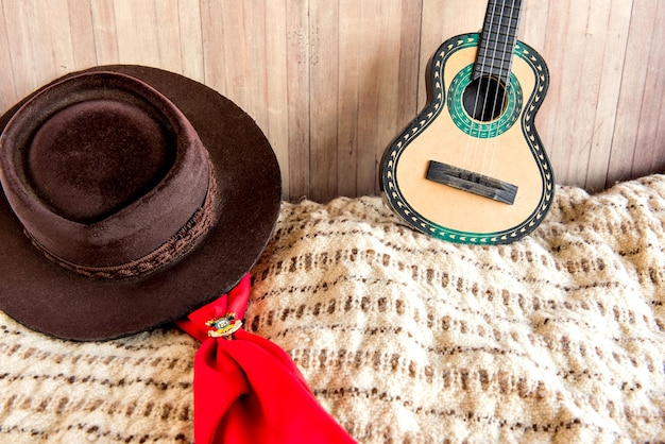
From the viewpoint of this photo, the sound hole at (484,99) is 89.2 centimetres away.
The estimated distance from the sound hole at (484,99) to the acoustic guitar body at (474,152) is 6.8 centimetres.
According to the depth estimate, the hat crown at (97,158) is 70.4 centimetres from the camera.
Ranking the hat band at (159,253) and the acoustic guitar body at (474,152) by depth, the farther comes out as the acoustic guitar body.
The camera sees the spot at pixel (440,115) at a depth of 88.1 centimetres.
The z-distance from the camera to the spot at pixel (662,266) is 84.6 centimetres.
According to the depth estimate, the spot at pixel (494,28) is 87.2 centimetres from the camera.
